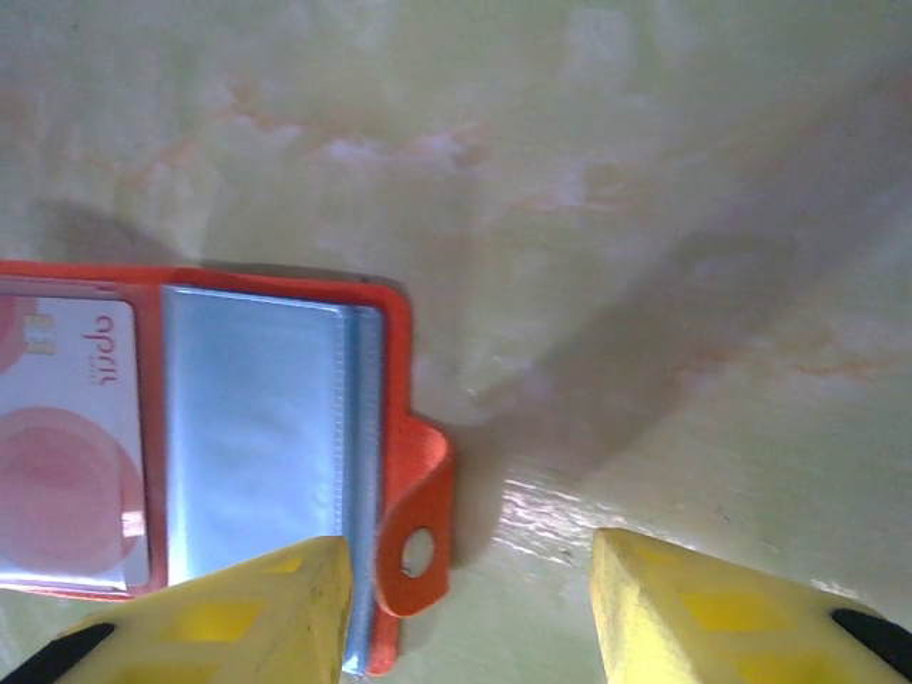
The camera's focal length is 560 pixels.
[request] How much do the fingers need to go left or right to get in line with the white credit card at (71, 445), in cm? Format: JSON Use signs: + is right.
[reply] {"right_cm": -11.3}
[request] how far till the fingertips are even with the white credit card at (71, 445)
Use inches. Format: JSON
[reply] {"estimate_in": 2.4}
